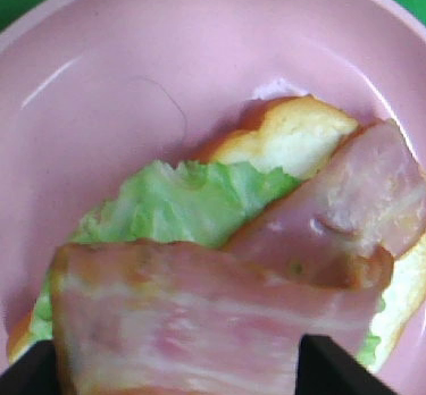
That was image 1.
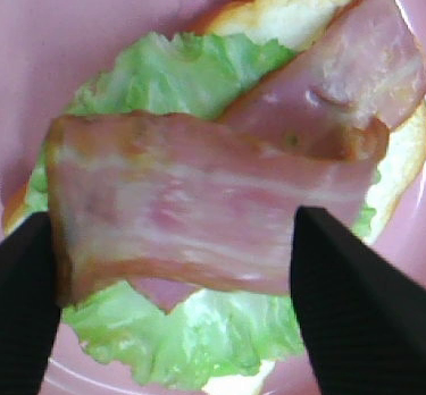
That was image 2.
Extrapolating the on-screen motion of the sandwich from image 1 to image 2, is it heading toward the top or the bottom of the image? The top
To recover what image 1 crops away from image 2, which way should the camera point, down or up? Down
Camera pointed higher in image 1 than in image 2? Yes
